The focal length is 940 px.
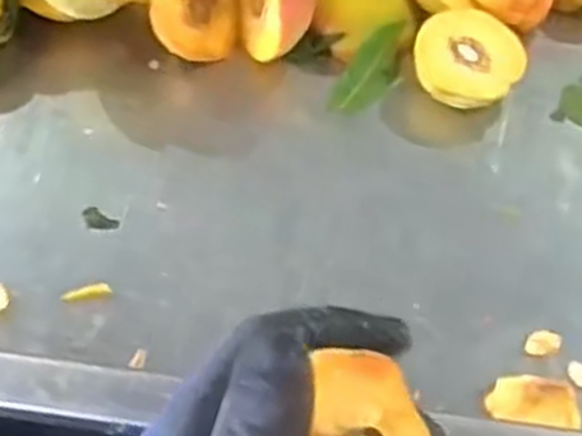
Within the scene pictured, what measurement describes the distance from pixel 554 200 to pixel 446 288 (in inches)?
3.05

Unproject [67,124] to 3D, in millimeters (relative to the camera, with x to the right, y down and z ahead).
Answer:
(-123, -52, 511)

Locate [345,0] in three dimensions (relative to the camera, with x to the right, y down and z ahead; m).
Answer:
(0.030, -0.121, 0.521)

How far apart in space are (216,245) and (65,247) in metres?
0.076

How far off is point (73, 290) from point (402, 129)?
0.190 metres

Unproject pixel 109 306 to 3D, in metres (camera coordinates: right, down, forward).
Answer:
(-0.087, 0.042, 0.450)

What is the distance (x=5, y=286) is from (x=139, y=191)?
0.268ft

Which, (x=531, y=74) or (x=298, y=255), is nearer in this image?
(x=298, y=255)

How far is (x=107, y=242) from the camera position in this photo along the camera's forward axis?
0.470 m

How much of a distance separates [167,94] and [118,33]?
0.053 meters

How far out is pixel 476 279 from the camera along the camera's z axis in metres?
0.452

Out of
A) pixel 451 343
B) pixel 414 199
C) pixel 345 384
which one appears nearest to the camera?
pixel 345 384

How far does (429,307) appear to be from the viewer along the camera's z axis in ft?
1.446

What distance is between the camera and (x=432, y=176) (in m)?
0.486

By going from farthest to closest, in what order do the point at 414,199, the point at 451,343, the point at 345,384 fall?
the point at 414,199
the point at 451,343
the point at 345,384

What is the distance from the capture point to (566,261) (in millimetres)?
460

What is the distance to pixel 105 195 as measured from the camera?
19.05 inches

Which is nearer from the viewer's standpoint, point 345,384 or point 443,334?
point 345,384

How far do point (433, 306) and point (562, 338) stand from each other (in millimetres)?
57

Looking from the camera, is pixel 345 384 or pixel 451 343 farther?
pixel 451 343

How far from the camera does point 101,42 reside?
53.9 centimetres

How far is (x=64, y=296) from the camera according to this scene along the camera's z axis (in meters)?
0.448

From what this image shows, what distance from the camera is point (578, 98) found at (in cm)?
50.6
